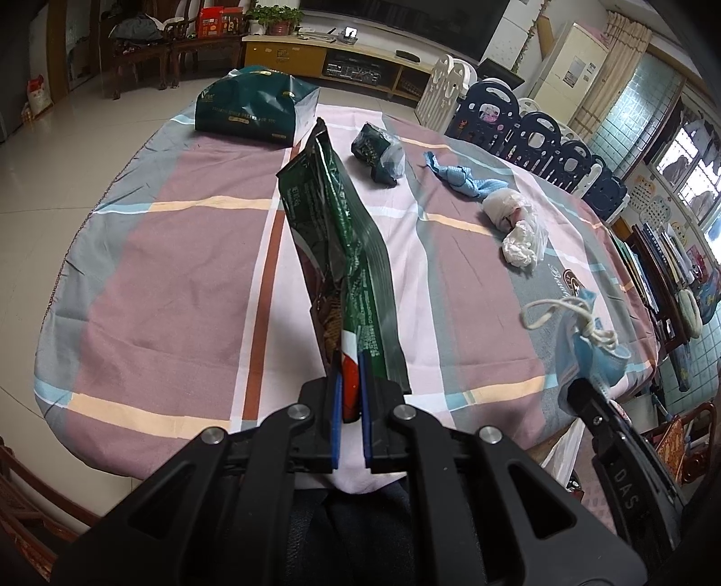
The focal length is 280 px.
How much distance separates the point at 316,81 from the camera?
5.738 ft

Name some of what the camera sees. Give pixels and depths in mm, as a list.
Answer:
- green snack bag [343, 235]: 109 mm
- checked tablecloth [180, 280]: 192 mm

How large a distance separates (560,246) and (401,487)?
464 mm

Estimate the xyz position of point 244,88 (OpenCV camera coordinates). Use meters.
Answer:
(-0.135, -0.261, 0.270)

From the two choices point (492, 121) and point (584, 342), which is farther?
point (492, 121)

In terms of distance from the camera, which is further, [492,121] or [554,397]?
[492,121]

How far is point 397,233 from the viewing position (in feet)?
0.907

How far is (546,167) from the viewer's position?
53.48 inches

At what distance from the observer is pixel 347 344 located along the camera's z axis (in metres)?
0.098

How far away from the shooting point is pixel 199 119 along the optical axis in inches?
11.42

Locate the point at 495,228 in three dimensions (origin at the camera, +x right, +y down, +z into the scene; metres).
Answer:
(0.202, -0.084, 0.337)

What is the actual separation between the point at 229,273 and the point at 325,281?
125 mm

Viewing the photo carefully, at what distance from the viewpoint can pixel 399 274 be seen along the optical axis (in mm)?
247

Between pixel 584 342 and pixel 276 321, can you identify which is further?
pixel 276 321

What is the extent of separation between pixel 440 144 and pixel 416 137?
4.9 centimetres

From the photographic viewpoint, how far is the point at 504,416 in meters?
0.192

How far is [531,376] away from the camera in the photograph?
0.723ft

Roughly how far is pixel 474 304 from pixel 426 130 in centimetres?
39.7
